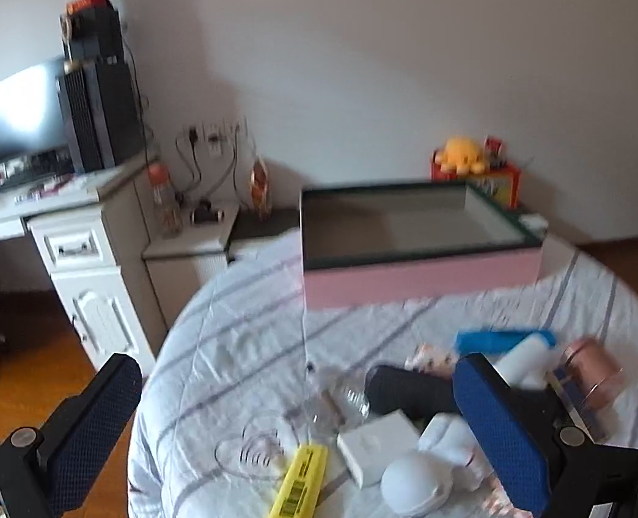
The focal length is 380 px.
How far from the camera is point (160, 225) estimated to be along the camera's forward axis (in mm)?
1272

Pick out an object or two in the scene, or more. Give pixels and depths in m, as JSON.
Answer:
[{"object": "highlighter", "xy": [291, 509], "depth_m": 0.197}, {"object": "box", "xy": [420, 277], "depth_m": 0.392}]

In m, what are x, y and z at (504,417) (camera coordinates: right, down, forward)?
(0.047, 0.040, 0.081)

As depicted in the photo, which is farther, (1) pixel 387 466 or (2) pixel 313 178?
(2) pixel 313 178

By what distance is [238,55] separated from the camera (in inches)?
49.15

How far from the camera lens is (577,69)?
1.30 meters

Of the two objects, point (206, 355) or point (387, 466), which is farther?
point (206, 355)

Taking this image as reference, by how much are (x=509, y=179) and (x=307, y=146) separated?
818 millimetres

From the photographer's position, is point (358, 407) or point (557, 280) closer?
point (358, 407)

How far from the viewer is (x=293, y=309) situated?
16.06 inches

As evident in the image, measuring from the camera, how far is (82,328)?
1.13m

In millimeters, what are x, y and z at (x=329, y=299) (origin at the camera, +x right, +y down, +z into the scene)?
(11, 42, 397)

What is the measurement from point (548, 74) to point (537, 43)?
0.496 ft

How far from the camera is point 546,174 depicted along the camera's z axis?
1540 millimetres

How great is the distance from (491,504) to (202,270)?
45.48 inches

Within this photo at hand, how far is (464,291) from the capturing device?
15.91 inches

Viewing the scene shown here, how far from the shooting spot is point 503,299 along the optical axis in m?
0.39

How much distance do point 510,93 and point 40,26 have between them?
209.3 cm
